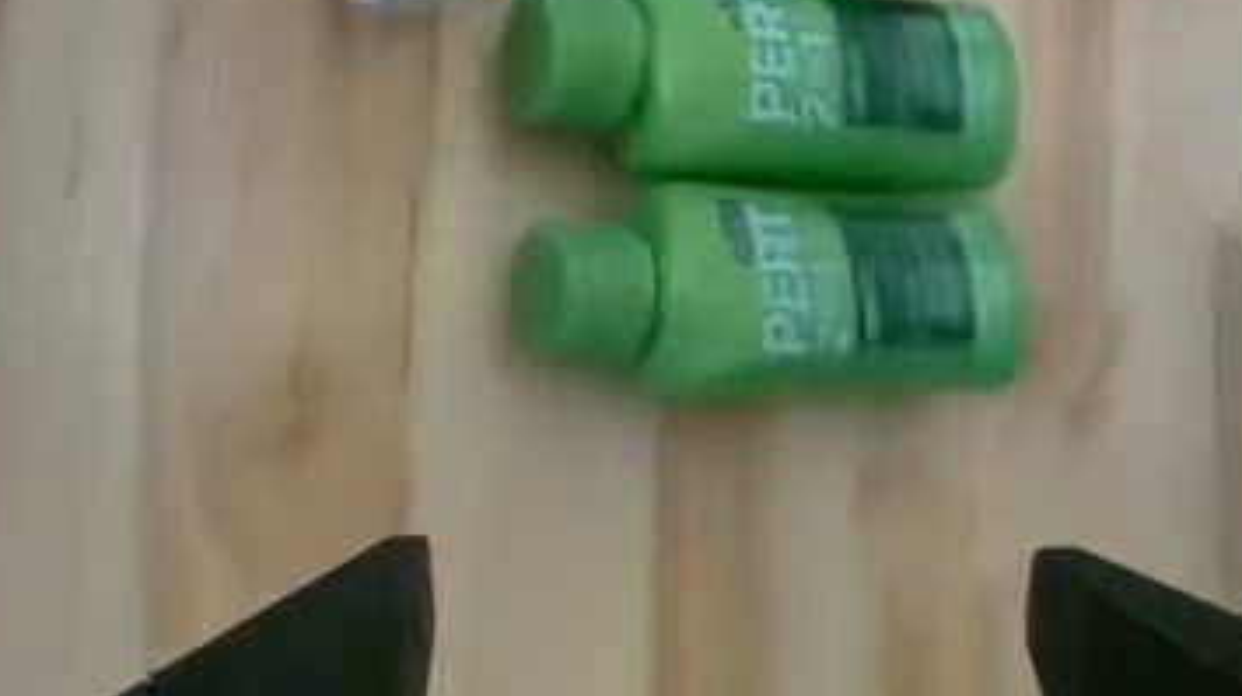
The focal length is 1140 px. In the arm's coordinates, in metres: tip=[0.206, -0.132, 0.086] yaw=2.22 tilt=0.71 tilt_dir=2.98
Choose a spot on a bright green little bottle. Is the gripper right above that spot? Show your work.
Bright green little bottle: pixel (736, 295)
Where the gripper would land: (418, 566)
Offset right in the picture ≈ 0.041 m
Offset up in the picture ≈ 0.043 m
Picture right, in the arm's axes = (cos(yaw), sin(yaw)) = (cos(2.22), sin(2.22)) = (-0.605, 0.797)
Picture up, in the arm's axes = (-sin(yaw), cos(yaw)) = (-0.797, -0.605)
Move = offset right × picture right + offset up × picture up = 0.041 × (-0.605, 0.797) + 0.043 × (-0.797, -0.605) = (-0.059, 0.007) m
Target = tip + move = (0.206, -0.132) + (-0.059, 0.007) = (0.147, -0.125) m
Length of the move = √((-0.059)² + 0.007²) = 0.059 m
Lined up (within 0.02 m)? 0.059 ≥ 0.02, so no
